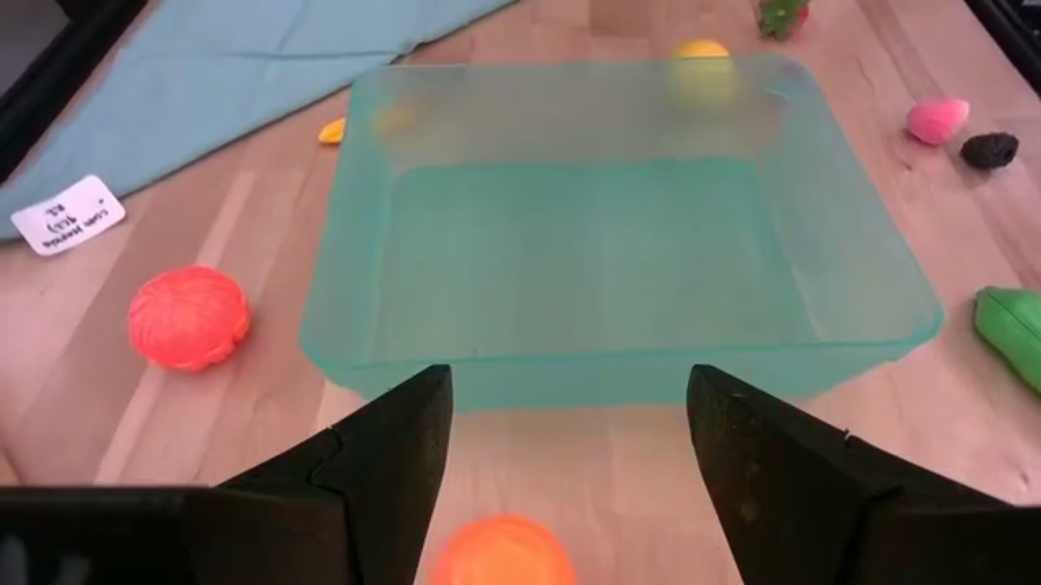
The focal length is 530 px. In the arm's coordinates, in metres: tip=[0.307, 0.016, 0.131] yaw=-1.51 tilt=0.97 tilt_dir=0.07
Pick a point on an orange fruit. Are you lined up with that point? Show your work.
Orange fruit: at (501, 550)
Spot straight below the gripper: (553, 534)
Offset right in the picture ≈ -0.020 m
Offset up in the picture ≈ -0.013 m
Picture right, in the arm's axes = (cos(yaw), sin(yaw)) = (cos(-1.51), sin(-1.51)) = (0.061, -0.998)
Picture up, in the arm's axes = (-sin(yaw), cos(yaw)) = (0.998, 0.061)
Move = offset right * picture right + offset up * picture up = -0.020 * (0.061, -0.998) + (-0.013) * (0.998, 0.061) = (-0.014, 0.019) m
Goal = tip + move = (0.307, 0.016) + (-0.014, 0.019) = (0.293, 0.035) m
Distance to move = sqrt((-0.014)^2 + 0.019^2) = 0.024 m
Lined up (within 0.02 m)? 0.024 >= 0.02, so no
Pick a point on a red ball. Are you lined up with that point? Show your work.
Red ball: at (189, 317)
Spot straight below the gripper: (553, 534)
Offset right in the picture ≈ -0.167 m
Offset up in the picture ≈ 0.085 m
Picture right, in the arm's axes = (cos(yaw), sin(yaw)) = (cos(-1.51), sin(-1.51)) = (0.061, -0.998)
Picture up, in the arm's axes = (-sin(yaw), cos(yaw)) = (0.998, 0.061)
Move = offset right * picture right + offset up * picture up = -0.167 * (0.061, -0.998) + 0.085 * (0.998, 0.061) = (0.075, 0.172) m
Goal = tip + move = (0.307, 0.016) + (0.075, 0.172) = (0.382, 0.188) m
Distance to move = sqrt(0.075^2 + 0.172^2) = 0.188 m
Lined up (within 0.02 m)? 0.188 >= 0.02, so no
